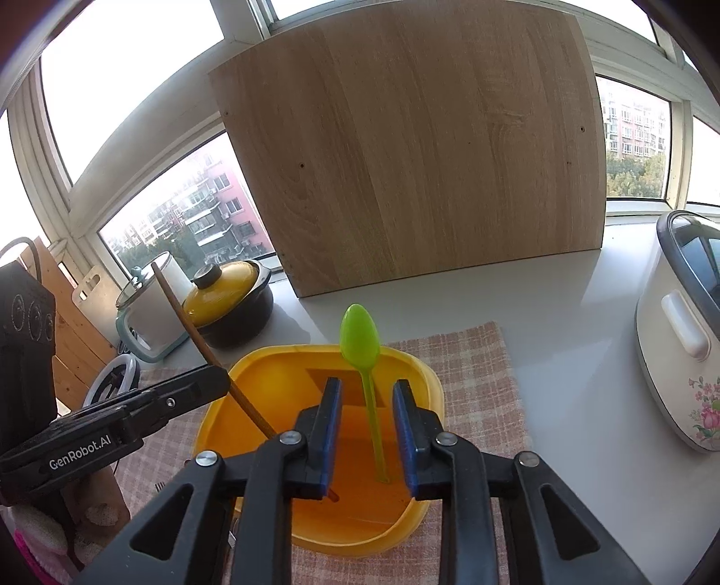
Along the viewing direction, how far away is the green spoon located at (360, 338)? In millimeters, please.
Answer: 157
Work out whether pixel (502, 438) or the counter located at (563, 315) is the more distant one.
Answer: counter located at (563, 315)
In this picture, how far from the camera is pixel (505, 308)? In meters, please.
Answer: 0.327
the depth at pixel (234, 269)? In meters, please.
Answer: 0.413
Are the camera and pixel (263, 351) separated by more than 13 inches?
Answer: No.
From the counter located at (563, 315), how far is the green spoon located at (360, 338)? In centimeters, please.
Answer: 28.9
